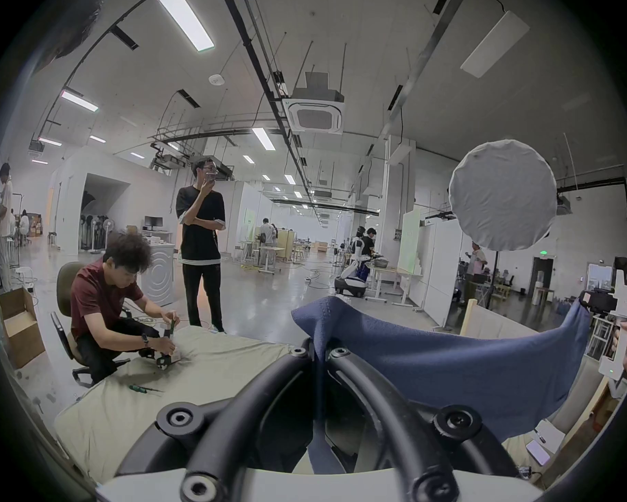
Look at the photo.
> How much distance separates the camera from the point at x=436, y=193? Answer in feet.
20.7 feet
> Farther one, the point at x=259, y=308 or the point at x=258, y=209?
The point at x=258, y=209
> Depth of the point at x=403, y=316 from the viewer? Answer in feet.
10.3 feet
